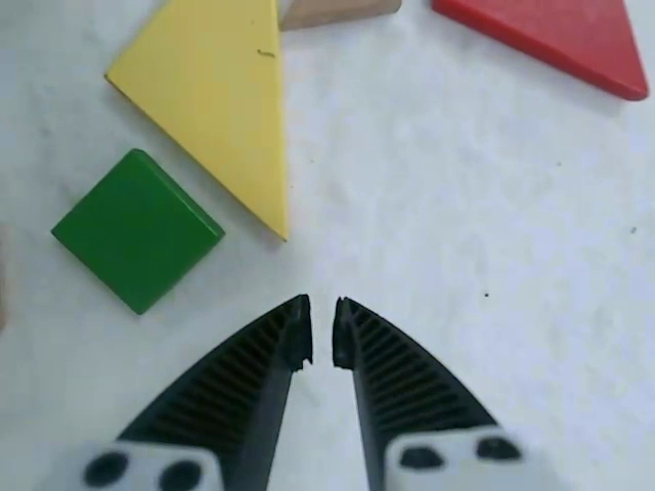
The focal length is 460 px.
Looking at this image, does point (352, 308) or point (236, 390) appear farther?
point (352, 308)

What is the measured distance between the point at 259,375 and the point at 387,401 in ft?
0.09

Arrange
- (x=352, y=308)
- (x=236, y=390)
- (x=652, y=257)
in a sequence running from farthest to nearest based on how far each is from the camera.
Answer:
(x=652, y=257) → (x=352, y=308) → (x=236, y=390)

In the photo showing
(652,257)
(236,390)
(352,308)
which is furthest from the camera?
(652,257)

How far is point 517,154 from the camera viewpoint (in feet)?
0.45

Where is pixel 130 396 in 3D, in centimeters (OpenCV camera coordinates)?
(-6.0, 5.0, 14.8)

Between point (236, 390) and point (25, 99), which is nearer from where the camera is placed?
point (236, 390)

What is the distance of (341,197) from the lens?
13.8cm

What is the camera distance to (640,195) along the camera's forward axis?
0.14 meters

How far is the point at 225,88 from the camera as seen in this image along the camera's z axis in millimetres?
127

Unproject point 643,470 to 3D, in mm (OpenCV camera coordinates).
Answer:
(107, 77, 153)

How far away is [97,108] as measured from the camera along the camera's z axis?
0.13m

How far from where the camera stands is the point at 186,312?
0.470 ft

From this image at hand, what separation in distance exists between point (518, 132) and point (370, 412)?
9.3 cm

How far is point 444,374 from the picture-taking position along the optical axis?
0.10 metres

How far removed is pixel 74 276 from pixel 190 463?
0.09 meters

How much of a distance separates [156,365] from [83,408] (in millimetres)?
28

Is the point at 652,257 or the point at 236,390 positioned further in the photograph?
the point at 652,257

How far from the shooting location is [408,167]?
0.14 metres

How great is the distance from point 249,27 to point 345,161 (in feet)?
0.14

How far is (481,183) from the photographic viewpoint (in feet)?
0.45

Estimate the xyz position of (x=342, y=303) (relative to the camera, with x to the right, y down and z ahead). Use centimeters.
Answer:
(0.6, 1.7, 12.4)
